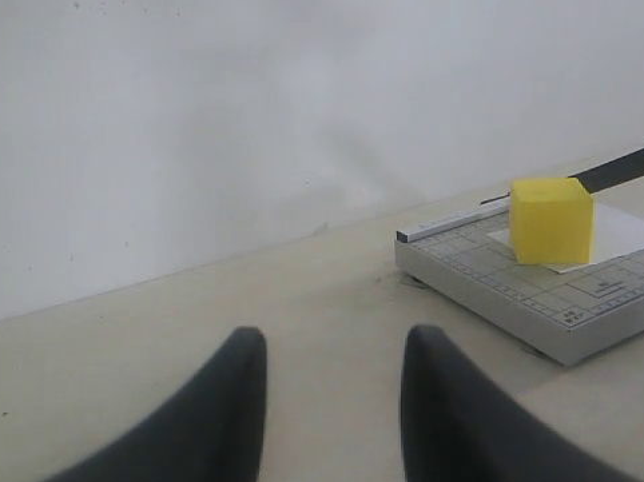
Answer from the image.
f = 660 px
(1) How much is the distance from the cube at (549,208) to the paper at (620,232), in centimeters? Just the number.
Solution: 11.3
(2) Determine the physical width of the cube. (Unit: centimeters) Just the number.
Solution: 6.7
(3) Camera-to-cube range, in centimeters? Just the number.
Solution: 56.8
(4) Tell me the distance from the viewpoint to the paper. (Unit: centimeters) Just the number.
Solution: 63.5
